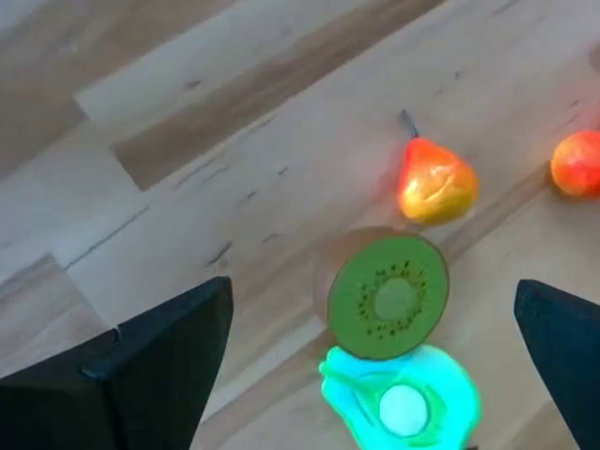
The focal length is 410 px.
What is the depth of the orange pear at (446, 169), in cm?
16.3
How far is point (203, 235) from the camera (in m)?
0.16
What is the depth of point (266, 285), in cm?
16.7
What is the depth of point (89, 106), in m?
0.15
